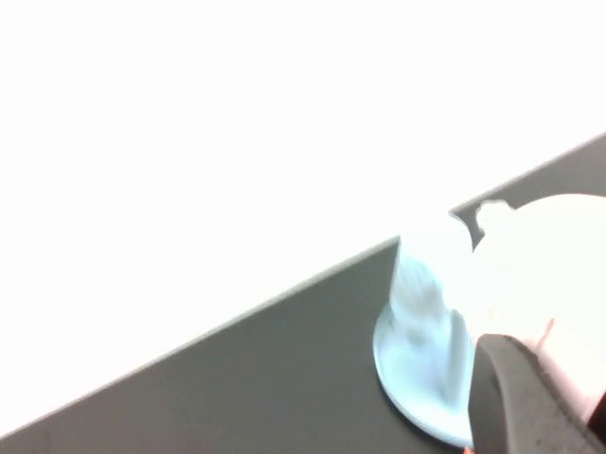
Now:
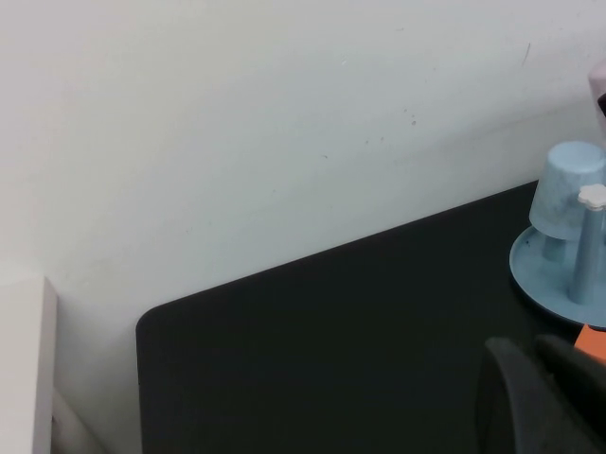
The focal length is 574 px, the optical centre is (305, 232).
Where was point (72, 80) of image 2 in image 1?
out of view
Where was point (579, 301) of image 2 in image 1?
[454, 404]
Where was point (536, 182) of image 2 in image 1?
[392, 240]
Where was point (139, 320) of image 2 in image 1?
out of view
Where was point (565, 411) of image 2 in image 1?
on the gripper
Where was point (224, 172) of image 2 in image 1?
out of view
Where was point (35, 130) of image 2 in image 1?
out of view
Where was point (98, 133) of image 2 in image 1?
out of view
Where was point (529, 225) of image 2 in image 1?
[391, 299]
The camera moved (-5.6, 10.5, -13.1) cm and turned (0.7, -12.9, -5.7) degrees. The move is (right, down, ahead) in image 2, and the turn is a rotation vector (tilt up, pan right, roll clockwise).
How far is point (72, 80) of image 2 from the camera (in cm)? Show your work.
Match in image 1: out of view, so can't triangulate
Depth ≈ 53.7 cm
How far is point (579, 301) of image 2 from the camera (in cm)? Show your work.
Match in image 1: (454, 404)
Lens distortion: small
With the camera's turn undone = (454, 404) rotated by (-0.7, 12.9, 5.7) degrees = (583, 449)
Parallax in y = 449 − 301 = 148 px
Pixels from centre = 449 − 232 = 217 px
Depth = (focal length × move down − pixels from centre × move ahead) ÷ parallax = (574 × 10.5 − 217 × (-13.1)) ÷ 148 = (6027 − (-2842.7)) ÷ 148 = 8869.7 ÷ 148 = 59.9 cm
